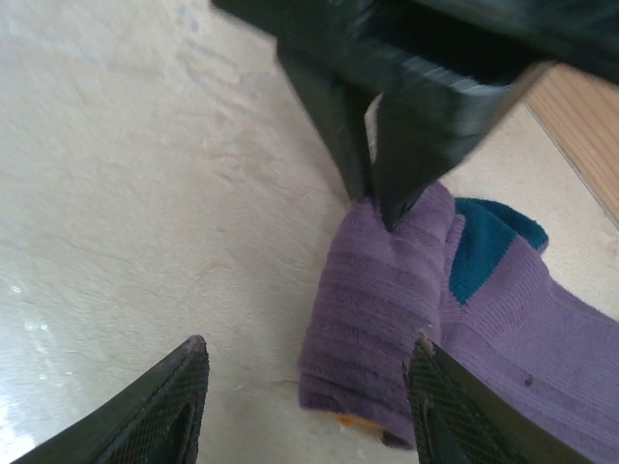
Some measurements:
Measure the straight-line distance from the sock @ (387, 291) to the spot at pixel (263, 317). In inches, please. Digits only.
1.9
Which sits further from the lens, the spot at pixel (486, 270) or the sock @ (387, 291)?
spot at pixel (486, 270)
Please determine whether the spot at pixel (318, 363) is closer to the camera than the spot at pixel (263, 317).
Yes
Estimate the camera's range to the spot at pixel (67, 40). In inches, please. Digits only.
5.9
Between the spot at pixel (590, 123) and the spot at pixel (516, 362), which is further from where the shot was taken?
spot at pixel (590, 123)
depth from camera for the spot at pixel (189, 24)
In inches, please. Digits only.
6.7
